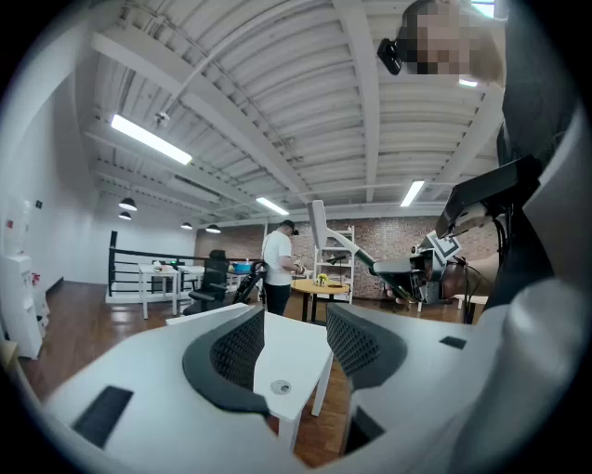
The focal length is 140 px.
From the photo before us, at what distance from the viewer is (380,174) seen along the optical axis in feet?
9.358

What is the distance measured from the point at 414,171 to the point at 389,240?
205.1 cm

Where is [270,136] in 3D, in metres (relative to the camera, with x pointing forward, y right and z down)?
(2.019, -0.421, -1.685)

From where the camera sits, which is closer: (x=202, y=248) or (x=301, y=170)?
(x=301, y=170)

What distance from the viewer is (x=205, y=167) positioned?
281.8cm

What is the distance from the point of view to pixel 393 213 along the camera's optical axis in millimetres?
3784

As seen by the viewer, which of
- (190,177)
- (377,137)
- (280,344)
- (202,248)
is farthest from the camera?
(202,248)

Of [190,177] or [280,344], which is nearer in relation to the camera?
[280,344]

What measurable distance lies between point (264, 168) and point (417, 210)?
4.602 m

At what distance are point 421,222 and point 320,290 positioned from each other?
4.014 meters

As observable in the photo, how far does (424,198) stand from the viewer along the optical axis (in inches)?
131.17

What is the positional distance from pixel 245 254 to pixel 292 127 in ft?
16.594

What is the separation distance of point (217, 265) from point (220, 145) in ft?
7.485

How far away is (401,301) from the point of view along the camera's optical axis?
0.265 meters

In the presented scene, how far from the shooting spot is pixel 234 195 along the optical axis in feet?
12.956

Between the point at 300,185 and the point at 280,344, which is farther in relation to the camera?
the point at 300,185

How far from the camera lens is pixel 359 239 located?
408.3 centimetres

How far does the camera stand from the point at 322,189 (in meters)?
3.911

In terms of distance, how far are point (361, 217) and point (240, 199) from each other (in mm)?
3851

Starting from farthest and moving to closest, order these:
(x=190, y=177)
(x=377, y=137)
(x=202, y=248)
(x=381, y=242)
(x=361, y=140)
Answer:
(x=202, y=248), (x=381, y=242), (x=190, y=177), (x=361, y=140), (x=377, y=137)

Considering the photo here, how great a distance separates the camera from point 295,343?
2.170 feet

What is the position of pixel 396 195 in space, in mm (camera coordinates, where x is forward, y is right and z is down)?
(3676, 3089, -1268)

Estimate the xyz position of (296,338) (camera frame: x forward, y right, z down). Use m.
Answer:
(0.706, 0.005, 0.587)
